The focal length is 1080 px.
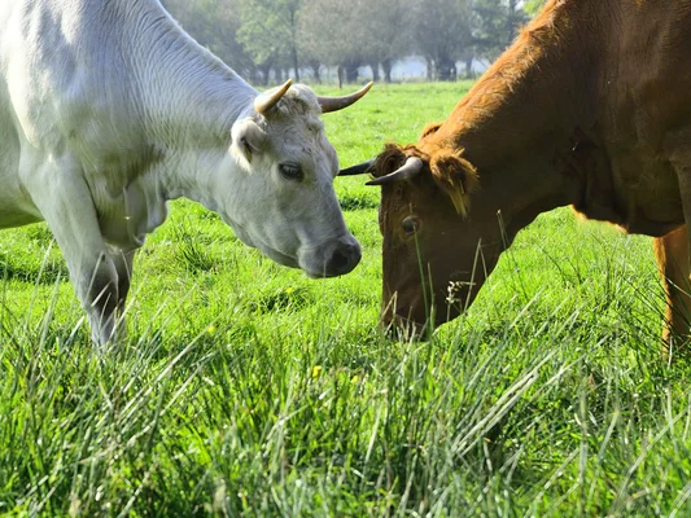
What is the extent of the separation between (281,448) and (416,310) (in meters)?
2.57

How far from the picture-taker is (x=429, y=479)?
10.3 ft

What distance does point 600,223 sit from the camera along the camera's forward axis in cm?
593

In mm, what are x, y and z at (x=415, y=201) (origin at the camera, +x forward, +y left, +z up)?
(5549, -359, 296)

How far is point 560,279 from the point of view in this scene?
6895 millimetres

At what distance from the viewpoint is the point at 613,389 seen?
4.19 m

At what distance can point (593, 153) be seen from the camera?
554 cm

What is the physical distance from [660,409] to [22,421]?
7.45 ft

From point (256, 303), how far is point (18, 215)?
1.53 m

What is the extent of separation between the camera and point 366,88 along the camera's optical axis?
572cm

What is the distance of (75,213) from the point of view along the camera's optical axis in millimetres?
5425

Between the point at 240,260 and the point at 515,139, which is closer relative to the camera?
the point at 515,139

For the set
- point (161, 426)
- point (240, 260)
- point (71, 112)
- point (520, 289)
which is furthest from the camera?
point (240, 260)

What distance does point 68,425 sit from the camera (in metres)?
3.31

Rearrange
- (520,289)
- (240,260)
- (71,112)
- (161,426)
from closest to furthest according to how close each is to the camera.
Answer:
(161,426)
(71,112)
(520,289)
(240,260)

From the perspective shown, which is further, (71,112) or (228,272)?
(228,272)

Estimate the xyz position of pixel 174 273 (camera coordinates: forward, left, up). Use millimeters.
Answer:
(8023, 1266, -110)

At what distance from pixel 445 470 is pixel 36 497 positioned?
3.74 feet

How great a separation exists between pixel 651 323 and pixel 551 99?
1249 mm

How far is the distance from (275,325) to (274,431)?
4.38 feet

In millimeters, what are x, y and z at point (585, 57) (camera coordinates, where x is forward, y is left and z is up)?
(5540, -1228, 1032)

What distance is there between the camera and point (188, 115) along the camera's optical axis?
219 inches

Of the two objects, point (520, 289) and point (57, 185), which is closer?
point (57, 185)
